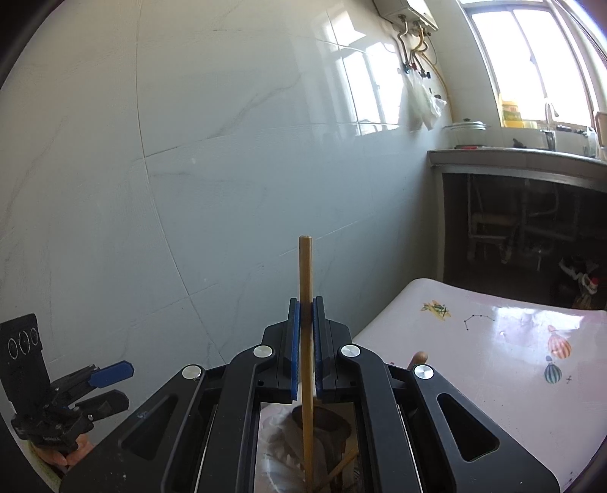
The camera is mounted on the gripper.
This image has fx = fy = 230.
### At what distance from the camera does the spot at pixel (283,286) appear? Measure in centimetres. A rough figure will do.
58

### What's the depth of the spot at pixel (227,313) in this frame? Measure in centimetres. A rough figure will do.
50

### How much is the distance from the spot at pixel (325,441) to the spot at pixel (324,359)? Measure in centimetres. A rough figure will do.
11

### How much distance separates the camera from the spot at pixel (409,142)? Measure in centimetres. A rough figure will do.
82

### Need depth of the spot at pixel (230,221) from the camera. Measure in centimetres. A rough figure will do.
48

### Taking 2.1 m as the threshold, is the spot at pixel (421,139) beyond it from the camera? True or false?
False.

